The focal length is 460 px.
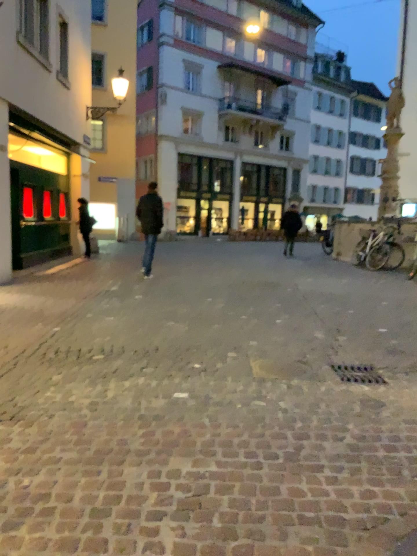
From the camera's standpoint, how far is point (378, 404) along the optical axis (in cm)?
315

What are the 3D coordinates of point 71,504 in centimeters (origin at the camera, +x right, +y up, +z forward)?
(-60, -103, 206)

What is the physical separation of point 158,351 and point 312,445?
6.64 ft

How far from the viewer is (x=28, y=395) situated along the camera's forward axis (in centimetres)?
328

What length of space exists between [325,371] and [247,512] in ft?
6.63

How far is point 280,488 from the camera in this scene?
216cm

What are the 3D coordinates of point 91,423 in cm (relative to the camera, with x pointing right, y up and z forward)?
(-71, -92, 282)

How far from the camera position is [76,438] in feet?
8.63

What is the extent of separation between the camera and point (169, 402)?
10.4 ft

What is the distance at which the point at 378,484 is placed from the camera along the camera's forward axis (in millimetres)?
2203

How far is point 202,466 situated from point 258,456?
32 centimetres

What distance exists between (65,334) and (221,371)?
1.90 meters

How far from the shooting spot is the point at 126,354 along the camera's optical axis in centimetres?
421

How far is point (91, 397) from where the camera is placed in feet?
10.6

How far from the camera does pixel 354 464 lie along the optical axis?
93.3 inches

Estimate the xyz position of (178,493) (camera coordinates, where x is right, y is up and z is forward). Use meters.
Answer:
(-0.14, -1.02, 2.13)

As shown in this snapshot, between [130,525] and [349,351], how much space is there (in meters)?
2.99
